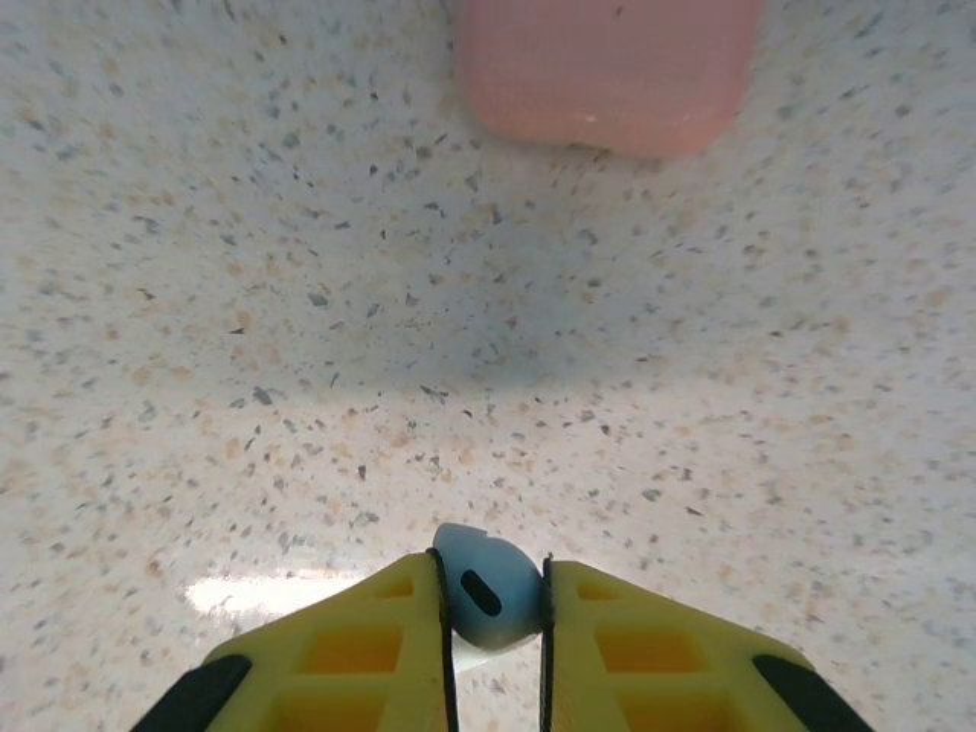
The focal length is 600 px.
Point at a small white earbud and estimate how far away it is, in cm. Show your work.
Pixel: (485, 587)
Edges: (479, 530), (508, 647)
Span in the image = √((508 − 479)² + (647 − 530)²) = 121 px
Physical span ≈ 1.7 cm
Distance = focal length × physical span ÷ span in the image = 600 × 1.7 ÷ 121 = 8.4 cm
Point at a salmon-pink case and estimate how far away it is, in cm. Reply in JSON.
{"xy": [610, 69], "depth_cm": 11.2}
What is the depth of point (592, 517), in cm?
14.9
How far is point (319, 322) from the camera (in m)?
0.137
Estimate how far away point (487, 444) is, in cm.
14.4
